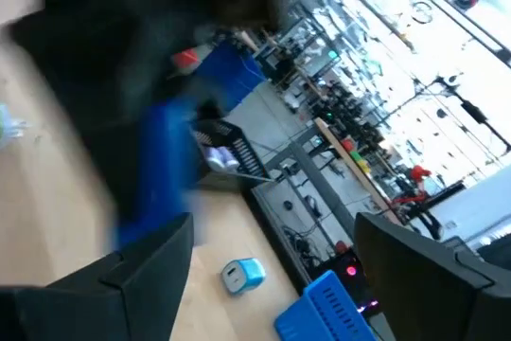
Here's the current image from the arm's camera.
(1) Tell me whether the jaws would still fall short of the black basket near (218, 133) once pushed 70 centimeters along their axis.
Solution: no
(2) How much lateral travel brings the tool tip in line with the black basket?
Solution: 5.1 centimeters to the left
